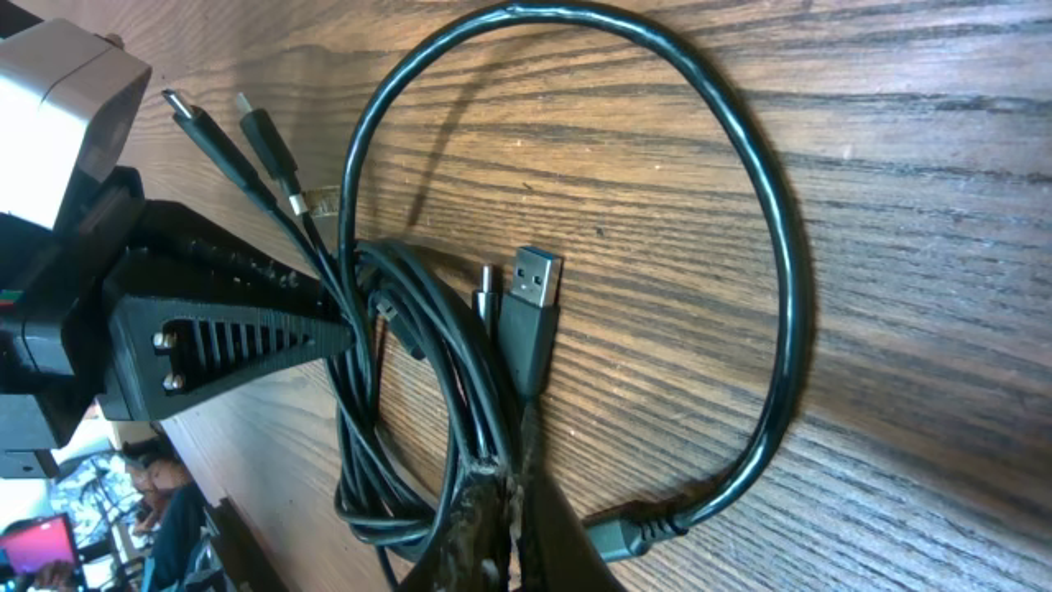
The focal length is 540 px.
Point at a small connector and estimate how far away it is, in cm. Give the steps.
Pixel: (528, 323)
Opposite edges: (516, 389), (539, 251)
Size in pixels = sqrt((539 - 516)^2 + (389 - 251)^2) = 140 px
True size ≈ 3.9 cm
Depth = focal length * true size / size in pixels = 540 * 3.9 / 140 = 15.0 cm
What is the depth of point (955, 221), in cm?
7.6
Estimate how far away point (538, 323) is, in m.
0.136
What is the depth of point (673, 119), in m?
0.105
